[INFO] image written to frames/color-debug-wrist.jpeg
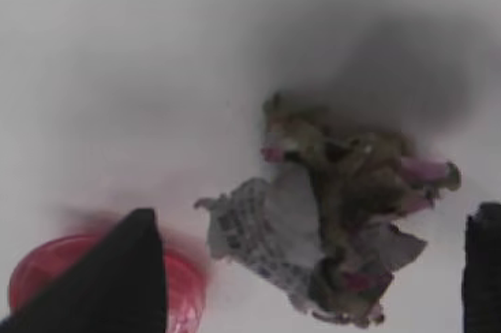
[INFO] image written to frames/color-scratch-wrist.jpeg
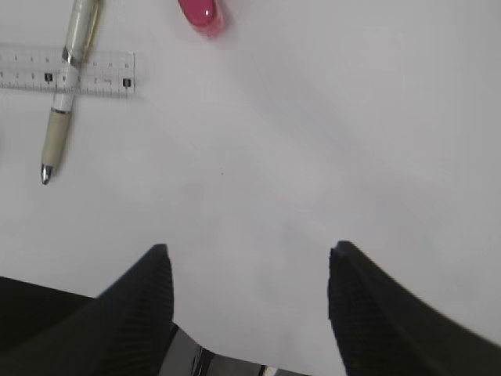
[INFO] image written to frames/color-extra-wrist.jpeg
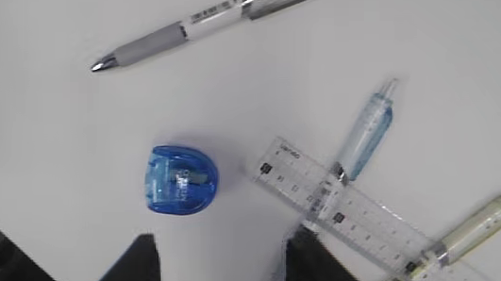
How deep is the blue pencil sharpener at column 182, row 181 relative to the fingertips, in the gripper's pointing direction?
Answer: 12.3 centimeters
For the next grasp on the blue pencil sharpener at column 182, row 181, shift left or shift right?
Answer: left
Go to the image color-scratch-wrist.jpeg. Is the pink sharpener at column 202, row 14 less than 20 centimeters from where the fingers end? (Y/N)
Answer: Y
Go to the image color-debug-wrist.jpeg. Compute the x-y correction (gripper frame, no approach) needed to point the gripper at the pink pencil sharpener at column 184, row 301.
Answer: left: 2.9 centimeters; down: 3.6 centimeters
